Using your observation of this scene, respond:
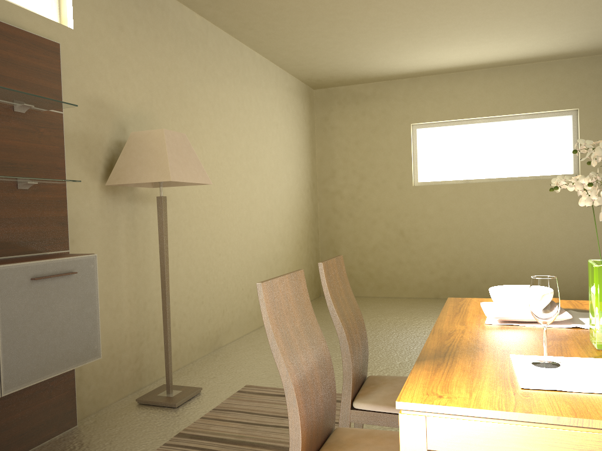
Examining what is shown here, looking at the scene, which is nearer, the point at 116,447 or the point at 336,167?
the point at 116,447

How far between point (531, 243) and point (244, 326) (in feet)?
12.5

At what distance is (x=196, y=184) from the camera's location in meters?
3.67

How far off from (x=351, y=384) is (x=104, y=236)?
2095 millimetres

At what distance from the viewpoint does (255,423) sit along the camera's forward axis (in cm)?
303

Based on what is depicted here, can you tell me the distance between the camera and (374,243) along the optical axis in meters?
7.29

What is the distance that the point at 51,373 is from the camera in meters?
2.50

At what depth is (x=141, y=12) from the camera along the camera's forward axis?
383 cm

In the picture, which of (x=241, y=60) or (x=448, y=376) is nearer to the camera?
(x=448, y=376)

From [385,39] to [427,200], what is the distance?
241 cm

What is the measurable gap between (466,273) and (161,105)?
4600 mm

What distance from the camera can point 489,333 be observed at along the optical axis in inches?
68.4

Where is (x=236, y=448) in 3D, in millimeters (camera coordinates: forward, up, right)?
(2710, -1160, -335)

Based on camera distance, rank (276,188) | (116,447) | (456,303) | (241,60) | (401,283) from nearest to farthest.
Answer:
(456,303) → (116,447) → (241,60) → (276,188) → (401,283)

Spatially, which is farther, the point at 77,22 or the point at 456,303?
the point at 77,22

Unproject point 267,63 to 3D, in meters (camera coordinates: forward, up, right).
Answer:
(5.98, 1.86, -0.38)

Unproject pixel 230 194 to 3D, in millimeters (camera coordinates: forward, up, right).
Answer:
(5059, 299, -682)

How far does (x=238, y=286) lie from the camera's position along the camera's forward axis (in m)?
5.17

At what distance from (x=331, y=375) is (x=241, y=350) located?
3.05 metres

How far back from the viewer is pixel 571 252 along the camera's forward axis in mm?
6441

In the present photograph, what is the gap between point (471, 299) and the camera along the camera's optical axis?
2392 millimetres

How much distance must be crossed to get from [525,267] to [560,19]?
118 inches

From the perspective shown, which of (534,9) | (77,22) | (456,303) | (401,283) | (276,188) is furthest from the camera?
(401,283)
